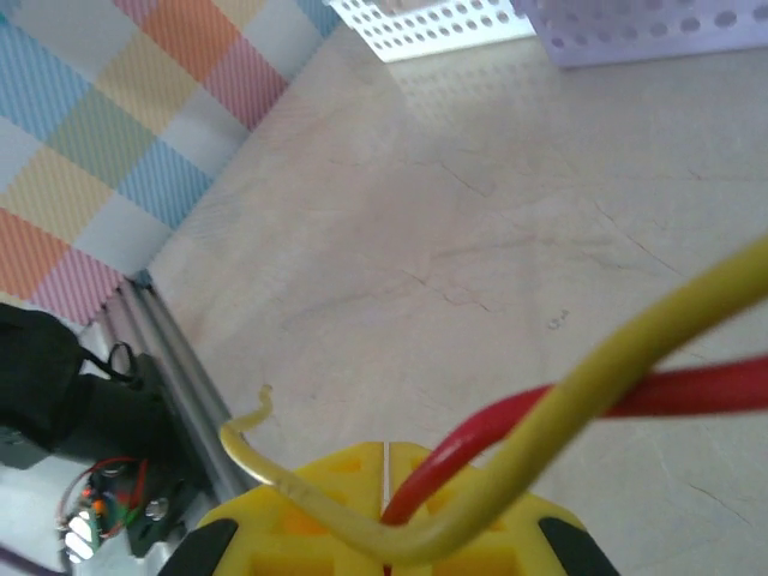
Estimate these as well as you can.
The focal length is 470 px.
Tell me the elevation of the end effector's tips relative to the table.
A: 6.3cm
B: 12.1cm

B: 12.1cm

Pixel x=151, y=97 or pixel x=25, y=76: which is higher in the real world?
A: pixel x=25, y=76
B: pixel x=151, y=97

A: pixel x=25, y=76

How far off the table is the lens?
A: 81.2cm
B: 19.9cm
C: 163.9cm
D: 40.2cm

B: 19.9cm

